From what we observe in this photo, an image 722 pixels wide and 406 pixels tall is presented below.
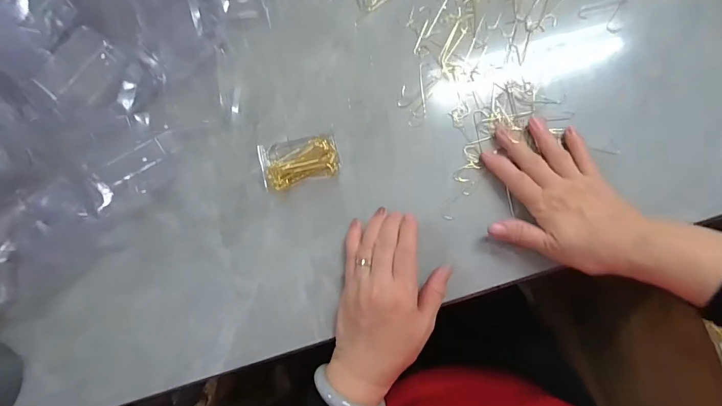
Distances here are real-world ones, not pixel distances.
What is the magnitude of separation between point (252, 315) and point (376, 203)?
16.1 centimetres

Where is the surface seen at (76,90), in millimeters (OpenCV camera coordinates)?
(-267, -106, 375)

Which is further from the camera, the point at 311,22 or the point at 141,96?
the point at 311,22

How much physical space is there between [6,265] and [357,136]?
14.14 inches

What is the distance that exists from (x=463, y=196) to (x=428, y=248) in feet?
0.206

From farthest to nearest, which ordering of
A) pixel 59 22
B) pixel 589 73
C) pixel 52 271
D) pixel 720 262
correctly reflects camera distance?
pixel 589 73 > pixel 52 271 > pixel 59 22 > pixel 720 262

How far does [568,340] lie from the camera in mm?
796

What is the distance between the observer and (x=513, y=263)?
0.377 m

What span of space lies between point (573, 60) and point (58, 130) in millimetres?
529

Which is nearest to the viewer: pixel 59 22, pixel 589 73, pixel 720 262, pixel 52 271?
pixel 720 262

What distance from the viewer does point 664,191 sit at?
15.36 inches

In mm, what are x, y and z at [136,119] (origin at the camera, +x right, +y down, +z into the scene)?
(-228, -85, 406)

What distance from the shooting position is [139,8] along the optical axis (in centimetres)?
38.7

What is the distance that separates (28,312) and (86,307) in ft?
0.171

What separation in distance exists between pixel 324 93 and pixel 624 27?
0.335 m

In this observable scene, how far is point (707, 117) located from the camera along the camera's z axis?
1.382ft

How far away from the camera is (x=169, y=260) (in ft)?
1.310

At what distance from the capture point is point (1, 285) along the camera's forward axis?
1.253 ft

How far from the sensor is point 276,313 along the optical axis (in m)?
0.382

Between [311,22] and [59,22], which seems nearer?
[59,22]

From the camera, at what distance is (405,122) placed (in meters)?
0.418

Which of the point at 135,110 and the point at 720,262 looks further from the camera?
the point at 135,110

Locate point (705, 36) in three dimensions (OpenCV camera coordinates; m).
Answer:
(0.377, -0.182, 0.438)
